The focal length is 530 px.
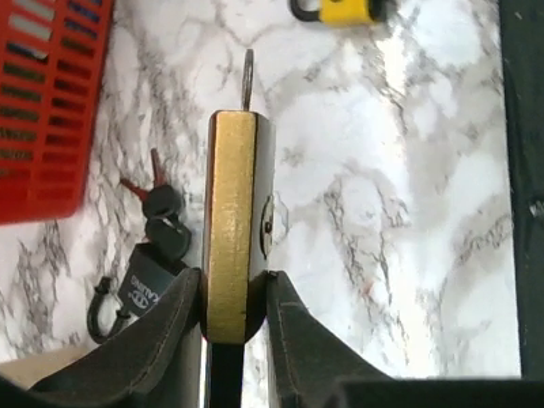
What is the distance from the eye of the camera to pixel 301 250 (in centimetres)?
37.8

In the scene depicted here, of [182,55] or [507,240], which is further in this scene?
[182,55]

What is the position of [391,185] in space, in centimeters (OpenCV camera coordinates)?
(7.9, -1.2, 35.5)

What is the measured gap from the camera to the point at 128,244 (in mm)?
440

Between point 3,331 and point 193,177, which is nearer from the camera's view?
point 193,177

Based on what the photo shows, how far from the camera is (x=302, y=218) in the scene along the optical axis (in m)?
0.379

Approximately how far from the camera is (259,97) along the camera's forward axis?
39.9cm

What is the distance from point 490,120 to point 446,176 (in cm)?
4.3

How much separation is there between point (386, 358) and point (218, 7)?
289mm

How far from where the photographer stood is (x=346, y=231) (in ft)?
1.200

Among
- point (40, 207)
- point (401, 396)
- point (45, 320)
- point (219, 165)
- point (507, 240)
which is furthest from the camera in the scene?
point (45, 320)

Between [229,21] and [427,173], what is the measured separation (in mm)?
193

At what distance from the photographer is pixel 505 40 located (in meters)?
0.335

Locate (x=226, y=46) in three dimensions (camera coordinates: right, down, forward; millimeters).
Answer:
(-35, -121, 412)

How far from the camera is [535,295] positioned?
31.9 centimetres

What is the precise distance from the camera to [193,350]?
0.340ft

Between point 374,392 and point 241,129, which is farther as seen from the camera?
point 241,129

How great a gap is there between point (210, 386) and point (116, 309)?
1.137 ft

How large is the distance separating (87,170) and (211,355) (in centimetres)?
38.0

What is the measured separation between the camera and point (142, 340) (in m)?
0.092

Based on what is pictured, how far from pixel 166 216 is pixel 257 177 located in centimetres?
29.8

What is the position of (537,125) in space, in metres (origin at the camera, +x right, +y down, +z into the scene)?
(0.160, -0.047, 0.324)

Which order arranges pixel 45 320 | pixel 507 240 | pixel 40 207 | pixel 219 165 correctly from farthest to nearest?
pixel 45 320, pixel 40 207, pixel 507 240, pixel 219 165
